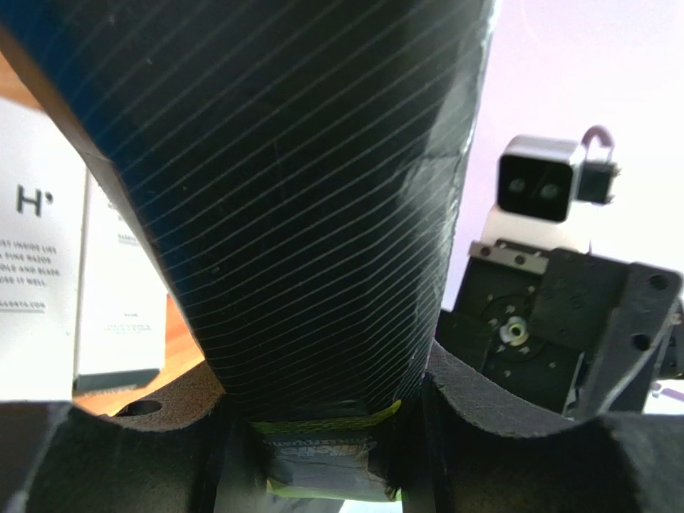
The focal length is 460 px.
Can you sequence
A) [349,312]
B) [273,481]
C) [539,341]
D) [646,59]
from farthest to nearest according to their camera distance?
[646,59] → [539,341] → [273,481] → [349,312]

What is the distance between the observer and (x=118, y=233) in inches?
9.86

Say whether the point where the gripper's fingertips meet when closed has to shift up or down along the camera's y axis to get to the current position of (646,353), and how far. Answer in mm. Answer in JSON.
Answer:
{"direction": "down", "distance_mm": 20}

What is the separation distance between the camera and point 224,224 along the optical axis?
0.190ft

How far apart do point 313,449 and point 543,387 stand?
0.622 feet

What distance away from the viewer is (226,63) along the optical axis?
1.79 inches

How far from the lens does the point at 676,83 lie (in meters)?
0.63

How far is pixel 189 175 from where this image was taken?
0.05 m

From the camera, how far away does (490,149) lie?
739 mm

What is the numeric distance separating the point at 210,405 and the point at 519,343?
21.6 cm

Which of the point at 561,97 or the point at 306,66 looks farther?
the point at 561,97

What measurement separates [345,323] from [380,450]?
42mm

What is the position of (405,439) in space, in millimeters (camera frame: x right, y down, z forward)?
(13, 38, 96)

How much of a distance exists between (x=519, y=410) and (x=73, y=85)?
0.245ft

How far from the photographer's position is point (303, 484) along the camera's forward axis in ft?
0.35

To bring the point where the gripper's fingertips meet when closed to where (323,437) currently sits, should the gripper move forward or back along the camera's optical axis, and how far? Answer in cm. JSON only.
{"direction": "back", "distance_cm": 5.6}

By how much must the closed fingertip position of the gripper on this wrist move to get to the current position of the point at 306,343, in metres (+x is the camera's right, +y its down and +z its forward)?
(-0.004, -0.007, -0.076)

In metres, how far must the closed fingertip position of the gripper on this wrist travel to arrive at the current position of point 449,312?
0.14

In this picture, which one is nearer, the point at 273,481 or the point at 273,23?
the point at 273,23

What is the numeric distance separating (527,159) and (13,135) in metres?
0.25

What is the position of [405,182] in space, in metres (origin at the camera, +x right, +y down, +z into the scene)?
(0.008, -0.009, 0.055)

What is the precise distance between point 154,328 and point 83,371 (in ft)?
0.16

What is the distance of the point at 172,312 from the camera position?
32.6 centimetres

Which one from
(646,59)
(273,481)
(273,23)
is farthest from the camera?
(646,59)

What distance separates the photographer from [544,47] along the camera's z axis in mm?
677

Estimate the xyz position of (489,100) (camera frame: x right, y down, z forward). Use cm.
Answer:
(22.9, -24.3, 72.3)

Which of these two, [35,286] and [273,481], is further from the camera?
[35,286]
